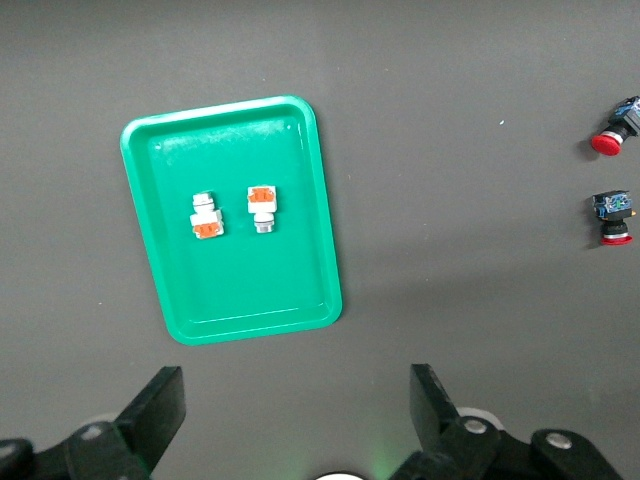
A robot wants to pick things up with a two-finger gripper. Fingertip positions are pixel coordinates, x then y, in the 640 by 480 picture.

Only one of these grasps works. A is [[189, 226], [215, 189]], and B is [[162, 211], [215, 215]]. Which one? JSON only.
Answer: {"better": "A", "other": "finger_hits_object"}

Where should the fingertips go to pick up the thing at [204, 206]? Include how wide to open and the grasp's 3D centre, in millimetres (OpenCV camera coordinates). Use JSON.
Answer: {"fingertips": [[188, 217], [228, 209]], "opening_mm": 59, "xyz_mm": [-165, -44, 558]}

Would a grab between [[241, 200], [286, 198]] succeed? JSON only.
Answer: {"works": true}

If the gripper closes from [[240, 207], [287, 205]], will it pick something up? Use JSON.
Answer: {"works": true}

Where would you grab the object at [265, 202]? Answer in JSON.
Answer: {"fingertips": [[244, 207], [284, 207]]}

